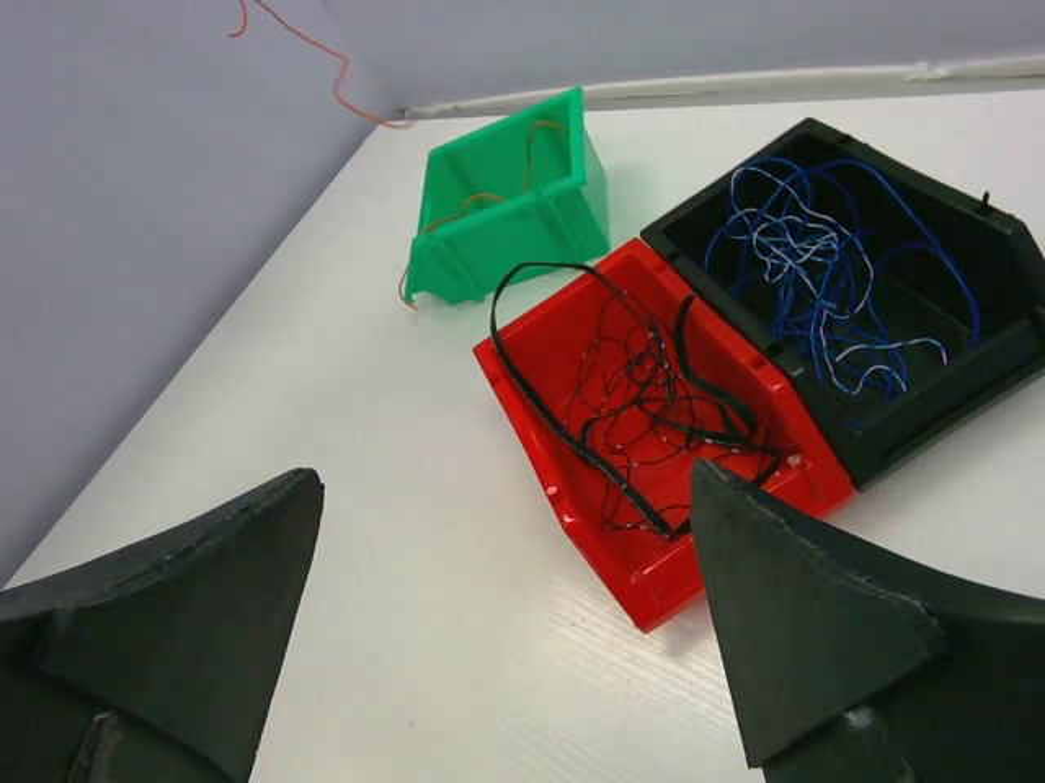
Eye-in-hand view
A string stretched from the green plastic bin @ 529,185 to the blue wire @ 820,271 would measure 0.274 meters.
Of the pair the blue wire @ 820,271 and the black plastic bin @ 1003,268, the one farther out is the blue wire.
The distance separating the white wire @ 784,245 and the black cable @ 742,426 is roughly 0.113 meters.
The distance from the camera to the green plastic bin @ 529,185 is 0.560 meters.
